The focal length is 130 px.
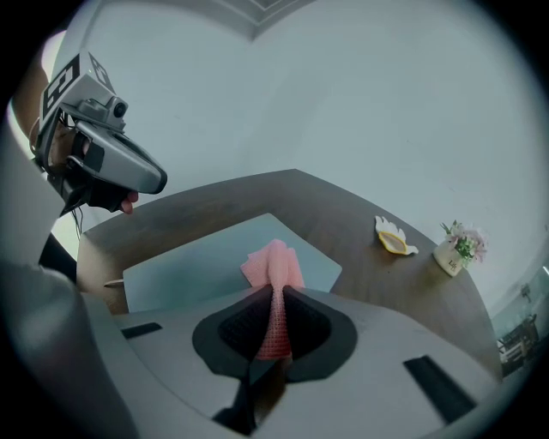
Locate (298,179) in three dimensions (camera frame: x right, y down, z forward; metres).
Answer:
(0.092, -0.167, 0.520)

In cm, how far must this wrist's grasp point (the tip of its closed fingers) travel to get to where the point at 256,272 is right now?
2.8

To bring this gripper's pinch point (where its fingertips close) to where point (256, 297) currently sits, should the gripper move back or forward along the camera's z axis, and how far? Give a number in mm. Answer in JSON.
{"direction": "back", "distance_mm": 27}

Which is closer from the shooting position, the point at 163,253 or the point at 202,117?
the point at 163,253

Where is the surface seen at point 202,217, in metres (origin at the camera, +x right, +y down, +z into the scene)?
(-0.128, -0.004, 0.208)

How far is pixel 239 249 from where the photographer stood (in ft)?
0.524

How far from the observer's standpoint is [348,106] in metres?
0.429

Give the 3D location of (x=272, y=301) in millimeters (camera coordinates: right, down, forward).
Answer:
(-4, 66, 95)

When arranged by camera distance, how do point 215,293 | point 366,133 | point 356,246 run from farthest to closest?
point 366,133
point 356,246
point 215,293

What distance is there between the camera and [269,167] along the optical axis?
77.0cm

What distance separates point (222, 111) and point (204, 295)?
915mm

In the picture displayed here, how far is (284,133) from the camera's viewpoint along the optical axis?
641 mm

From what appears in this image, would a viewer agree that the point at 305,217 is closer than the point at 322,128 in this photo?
Yes

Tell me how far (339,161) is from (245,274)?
629mm

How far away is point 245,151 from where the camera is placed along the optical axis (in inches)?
31.58

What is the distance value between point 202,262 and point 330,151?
66.2 centimetres

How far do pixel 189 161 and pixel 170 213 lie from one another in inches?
24.29

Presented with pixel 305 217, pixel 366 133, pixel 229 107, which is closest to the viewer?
pixel 305 217

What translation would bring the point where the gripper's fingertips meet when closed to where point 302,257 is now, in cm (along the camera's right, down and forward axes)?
(4.1, -0.3, 6.0)

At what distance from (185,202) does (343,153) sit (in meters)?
0.639

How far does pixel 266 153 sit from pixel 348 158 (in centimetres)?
47.2

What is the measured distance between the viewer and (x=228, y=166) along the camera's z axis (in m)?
0.796

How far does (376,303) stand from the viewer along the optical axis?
13.5 cm

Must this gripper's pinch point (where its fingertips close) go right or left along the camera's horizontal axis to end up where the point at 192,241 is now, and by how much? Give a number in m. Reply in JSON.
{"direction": "left", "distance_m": 0.110}

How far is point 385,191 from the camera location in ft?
1.566

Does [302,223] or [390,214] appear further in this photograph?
[390,214]

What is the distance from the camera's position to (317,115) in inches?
20.39
